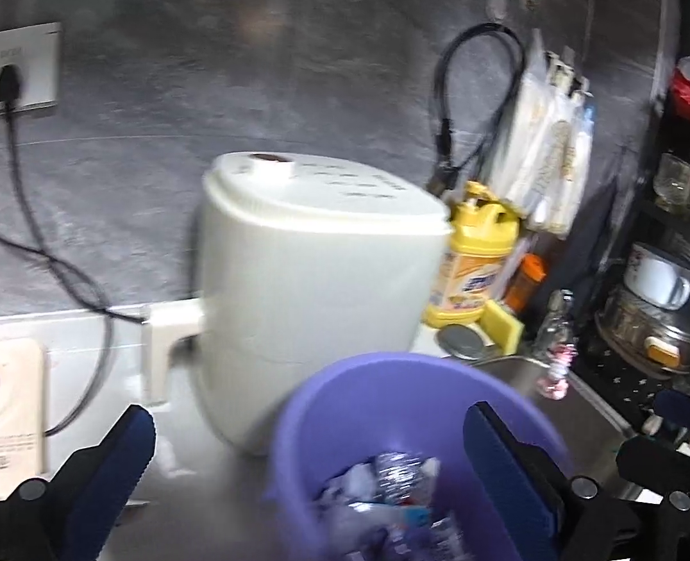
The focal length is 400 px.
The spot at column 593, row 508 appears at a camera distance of 0.06m.
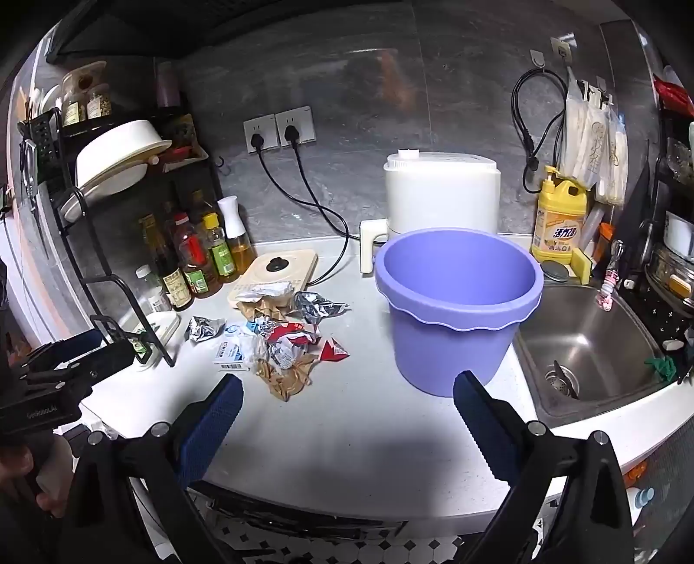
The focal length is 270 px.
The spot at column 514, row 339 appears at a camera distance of 0.37m.
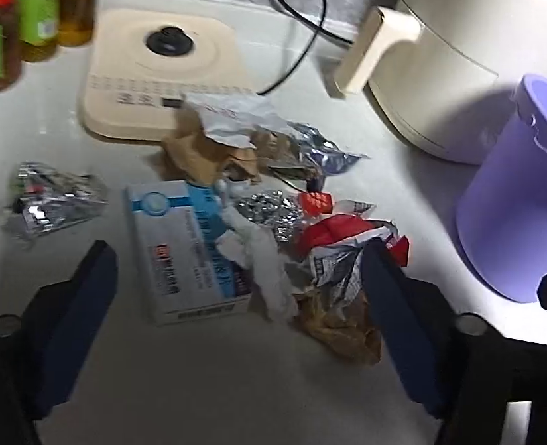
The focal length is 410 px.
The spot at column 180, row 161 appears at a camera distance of 0.29m.
